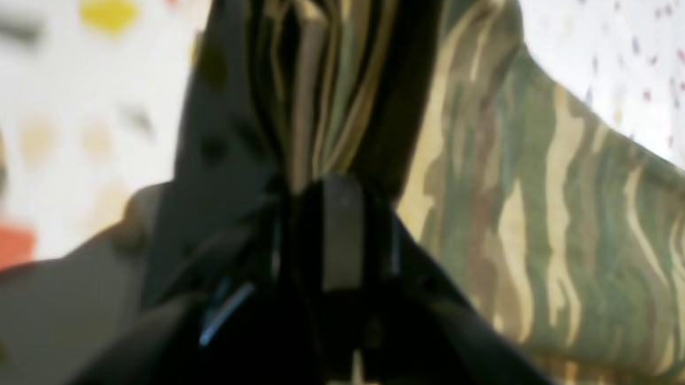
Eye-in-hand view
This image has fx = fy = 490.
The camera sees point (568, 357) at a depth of 17.1cm.
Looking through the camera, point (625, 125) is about 24.2cm away.
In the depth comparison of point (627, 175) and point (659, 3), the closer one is point (627, 175).
